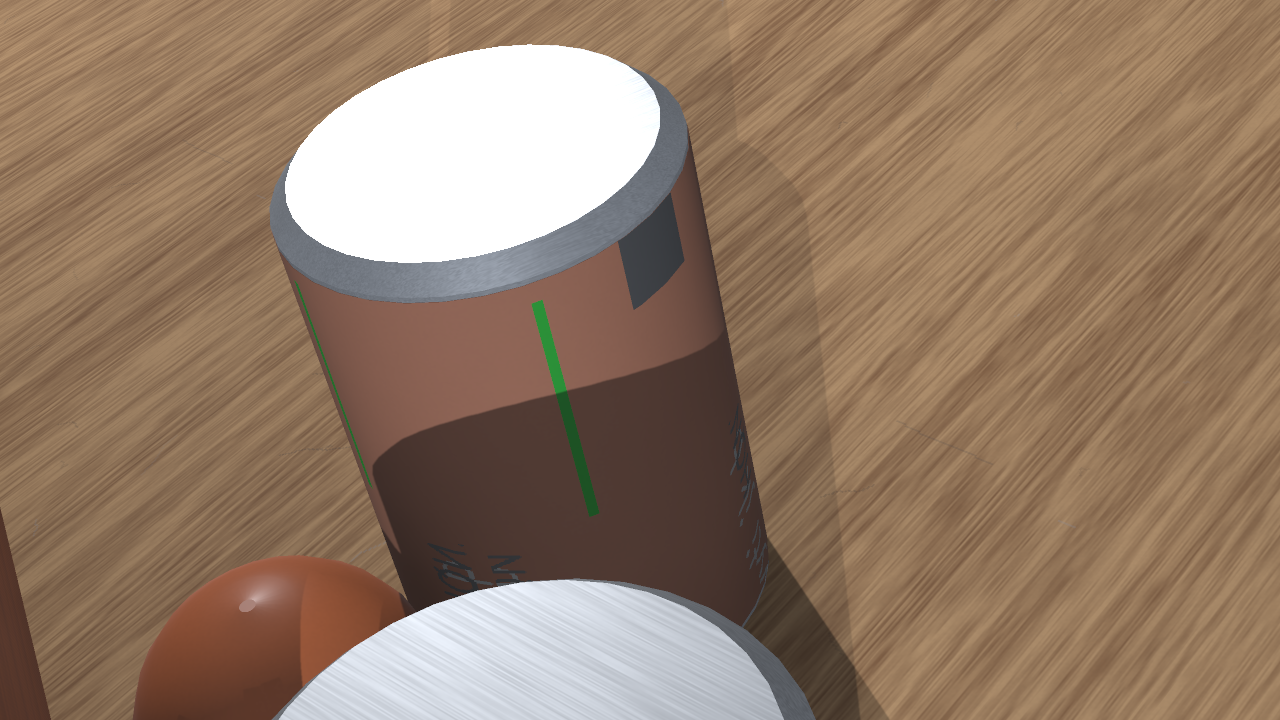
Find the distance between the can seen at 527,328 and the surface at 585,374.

1.5 centimeters

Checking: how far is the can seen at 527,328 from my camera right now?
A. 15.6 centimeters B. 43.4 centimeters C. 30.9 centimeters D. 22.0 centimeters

C

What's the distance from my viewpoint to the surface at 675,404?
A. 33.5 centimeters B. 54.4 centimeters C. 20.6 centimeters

A

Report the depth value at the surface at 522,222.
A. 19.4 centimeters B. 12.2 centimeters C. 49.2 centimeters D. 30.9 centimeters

D

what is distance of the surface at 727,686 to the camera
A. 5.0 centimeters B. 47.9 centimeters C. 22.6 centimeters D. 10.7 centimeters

C

